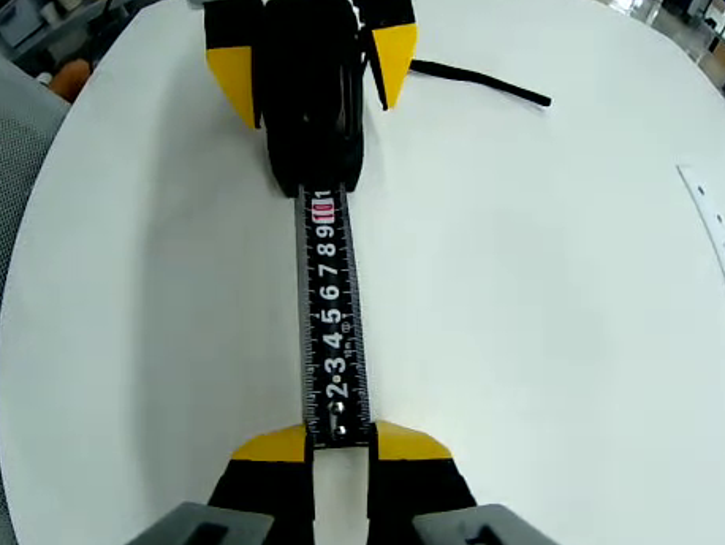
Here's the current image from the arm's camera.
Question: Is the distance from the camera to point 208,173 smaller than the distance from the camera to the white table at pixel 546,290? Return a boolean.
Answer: False

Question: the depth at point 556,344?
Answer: 13.7 centimetres.

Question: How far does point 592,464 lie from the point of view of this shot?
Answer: 11.4 centimetres.

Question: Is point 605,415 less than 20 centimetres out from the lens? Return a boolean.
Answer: True

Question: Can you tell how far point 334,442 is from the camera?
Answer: 10.9 centimetres.

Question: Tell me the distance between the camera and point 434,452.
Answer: 8.5 centimetres.

